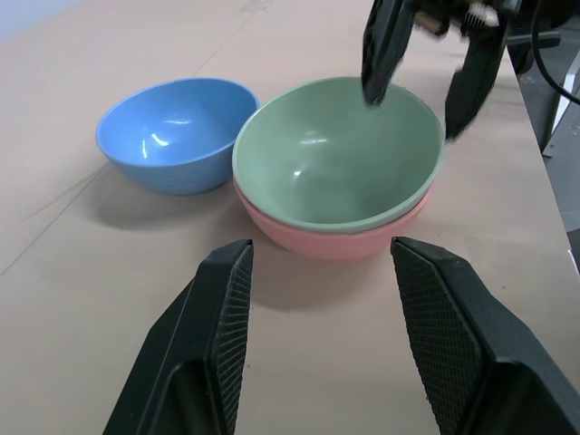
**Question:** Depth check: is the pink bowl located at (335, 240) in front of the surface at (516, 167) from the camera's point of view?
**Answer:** Yes.

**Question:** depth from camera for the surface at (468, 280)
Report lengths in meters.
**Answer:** 0.070

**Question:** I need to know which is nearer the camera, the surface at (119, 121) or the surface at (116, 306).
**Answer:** surface at (116, 306)

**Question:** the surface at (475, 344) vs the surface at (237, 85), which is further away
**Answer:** surface at (237, 85)

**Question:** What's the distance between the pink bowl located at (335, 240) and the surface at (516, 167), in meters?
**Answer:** 0.193

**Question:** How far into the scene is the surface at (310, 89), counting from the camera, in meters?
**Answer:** 0.278

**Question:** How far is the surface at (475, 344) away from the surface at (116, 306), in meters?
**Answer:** 0.232

